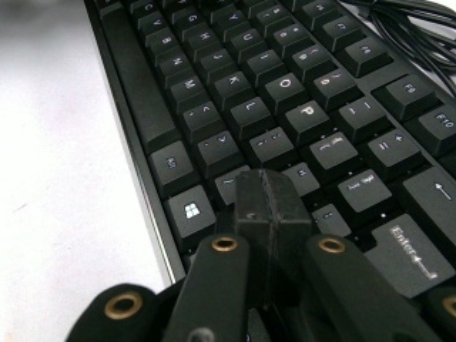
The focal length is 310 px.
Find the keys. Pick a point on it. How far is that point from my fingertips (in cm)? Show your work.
Where the fingertips would meet: at (253, 189), depth ~ 11.2 cm
Keys: at (284, 93), depth ~ 13.4 cm
Forward = object depth - fingertip depth = 13.4 - 11.2 = 2.2 cm
Right of the fingertips ~ 1.5 cm
Down from the fingertips ~ -4.0 cm
Distance = sqrt(forward**2 + right**2 + down**2) = sqrt(2.2**2 + 1.5**2 + (-4.0)**2) = 4.8 cm
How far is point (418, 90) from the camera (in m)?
0.122
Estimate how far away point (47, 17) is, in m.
0.231
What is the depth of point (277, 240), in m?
0.068
